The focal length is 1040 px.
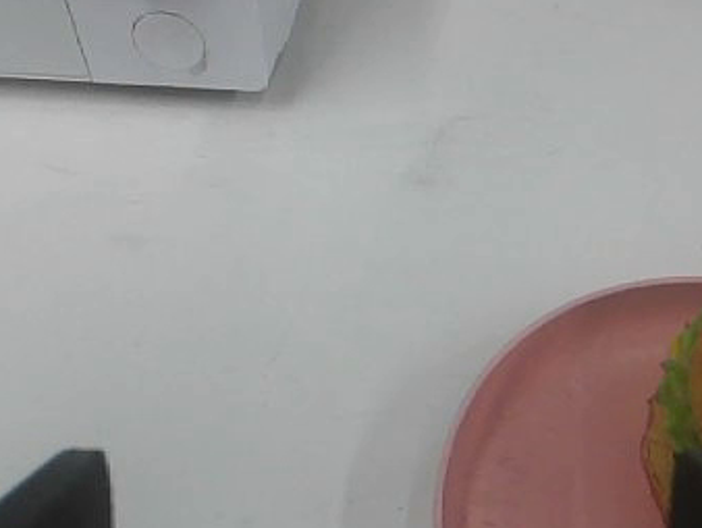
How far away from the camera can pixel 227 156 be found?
0.53 m

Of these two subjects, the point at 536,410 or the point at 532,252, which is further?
the point at 532,252

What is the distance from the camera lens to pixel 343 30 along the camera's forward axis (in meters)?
0.59

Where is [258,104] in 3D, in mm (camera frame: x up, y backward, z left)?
(84, -551, 49)

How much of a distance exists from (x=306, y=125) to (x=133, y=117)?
0.301 feet

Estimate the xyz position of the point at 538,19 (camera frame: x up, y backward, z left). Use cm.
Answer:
(13.9, -58.7, -10.7)

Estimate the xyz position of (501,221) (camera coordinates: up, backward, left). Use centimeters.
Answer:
(2.0, -48.3, -7.1)

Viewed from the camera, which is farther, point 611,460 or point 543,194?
point 543,194

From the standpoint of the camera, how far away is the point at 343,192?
503 mm

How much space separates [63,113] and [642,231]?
30.4 centimetres

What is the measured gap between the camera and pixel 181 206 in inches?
19.80

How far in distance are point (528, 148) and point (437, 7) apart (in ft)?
0.43

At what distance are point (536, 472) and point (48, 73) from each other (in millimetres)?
328

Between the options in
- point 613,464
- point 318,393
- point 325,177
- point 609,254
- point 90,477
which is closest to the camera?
point 90,477

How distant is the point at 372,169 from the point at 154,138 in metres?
0.12

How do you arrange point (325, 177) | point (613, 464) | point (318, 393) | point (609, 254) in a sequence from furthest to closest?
point (325, 177) > point (609, 254) > point (318, 393) > point (613, 464)

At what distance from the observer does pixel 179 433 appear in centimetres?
41.5

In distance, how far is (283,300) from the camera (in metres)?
0.46

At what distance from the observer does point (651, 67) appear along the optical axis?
554mm

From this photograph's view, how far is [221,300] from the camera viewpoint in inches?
18.15

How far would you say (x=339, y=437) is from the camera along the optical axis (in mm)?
409

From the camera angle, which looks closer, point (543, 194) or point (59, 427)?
point (59, 427)

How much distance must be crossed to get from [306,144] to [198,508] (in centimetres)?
20.6
